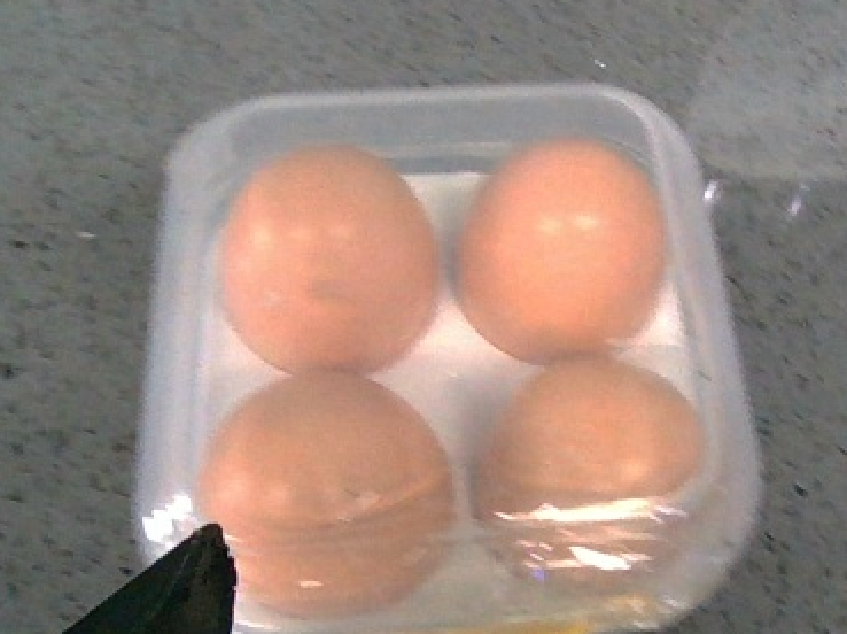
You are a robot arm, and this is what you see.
Seen from the wrist camera, the box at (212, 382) is offset from the fingertips by 5.8 cm to the left.
In this image, the depth of the box is roughly 14.5 cm.
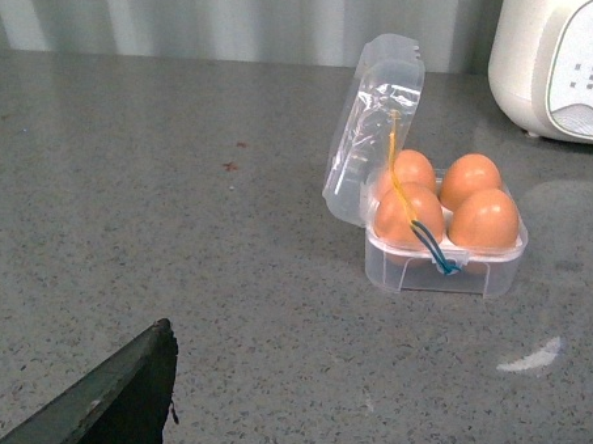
Seen from the wrist camera, the box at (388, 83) is offset from the fingertips by 1.6 cm to the right.
In this image, the depth of the box is roughly 27.9 cm.
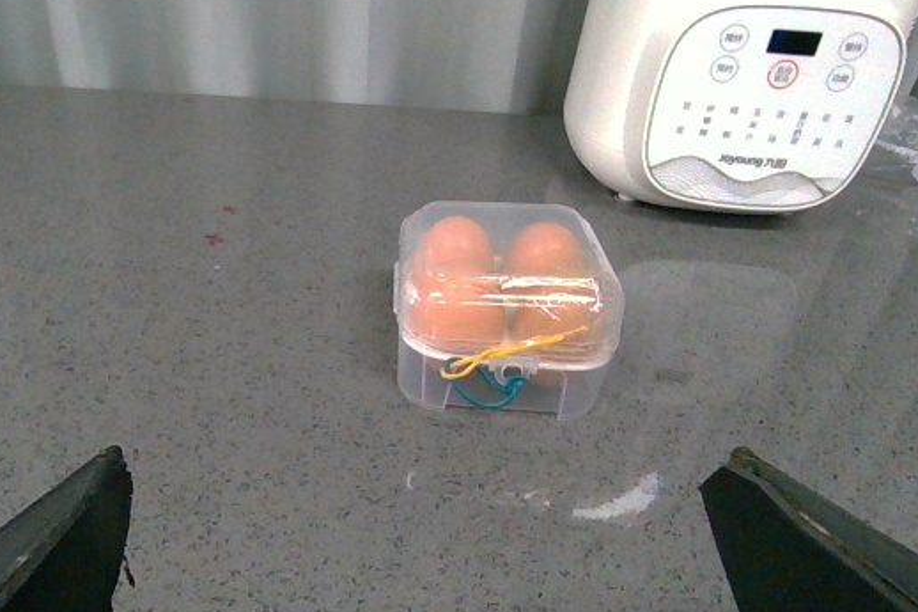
Seen from the wrist camera, the box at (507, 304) is offset from the fingertips by 5.7 cm to the right.
In this image, the depth of the box is roughly 30.3 cm.
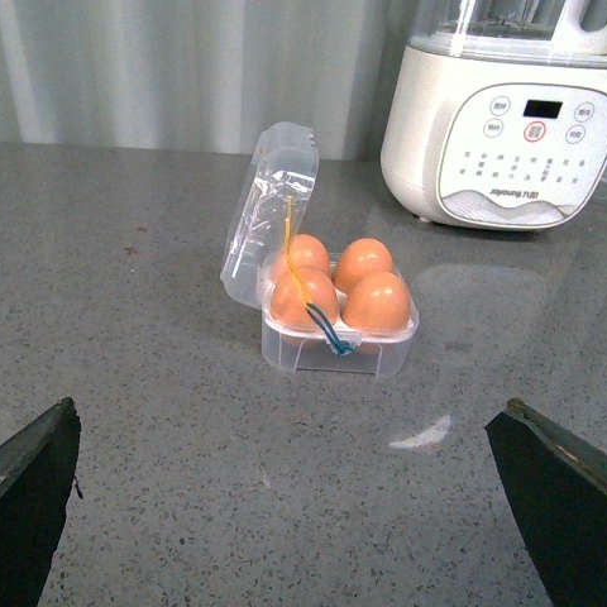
In this image, the depth of the box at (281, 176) is roughly 27.7 cm.
